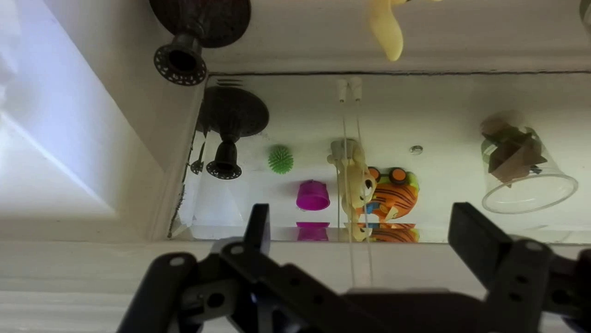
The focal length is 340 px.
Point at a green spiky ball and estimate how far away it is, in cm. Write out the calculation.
Position in the image: (280, 156)
Opposite edges: (280, 145), (280, 174)
Span in pixels = 174 - 145 = 29 px
Actual span ≈ 4.2 cm
Depth = focal length * actual span / span in pixels = 340 * 4.2 / 29 = 49.2 cm
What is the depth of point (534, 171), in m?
0.381
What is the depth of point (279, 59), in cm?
35.8
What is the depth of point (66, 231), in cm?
24.4
